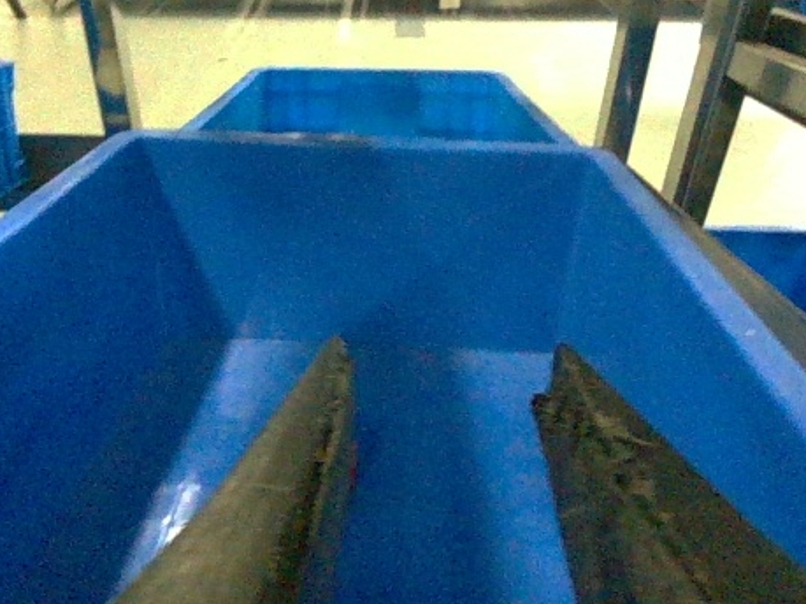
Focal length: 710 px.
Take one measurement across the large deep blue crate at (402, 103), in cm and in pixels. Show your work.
Physical span ≈ 32.9 cm
Endpoints: (221, 96), (537, 109)
Span in the image = √((537 - 221)² + (109 - 96)²) = 316 px
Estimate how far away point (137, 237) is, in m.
0.492
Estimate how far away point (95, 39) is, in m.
0.846
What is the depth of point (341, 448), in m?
0.085
